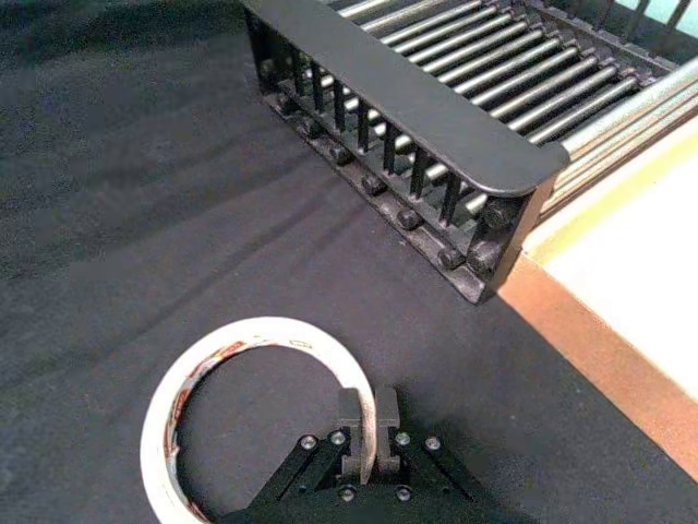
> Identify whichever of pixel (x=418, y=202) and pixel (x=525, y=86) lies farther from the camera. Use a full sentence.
Of pixel (x=418, y=202) and pixel (x=525, y=86), the more remote from the camera is pixel (x=525, y=86).
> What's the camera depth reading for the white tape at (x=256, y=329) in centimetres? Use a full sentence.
The distance between the camera and the white tape at (x=256, y=329) comes out to 19.6 cm.
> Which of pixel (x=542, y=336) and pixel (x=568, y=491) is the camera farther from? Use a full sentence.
As for pixel (x=542, y=336) and pixel (x=568, y=491), the farther away is pixel (x=542, y=336).
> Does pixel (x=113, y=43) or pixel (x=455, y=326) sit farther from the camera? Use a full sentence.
Between pixel (x=113, y=43) and pixel (x=455, y=326), the more distant from the lens is pixel (x=113, y=43).
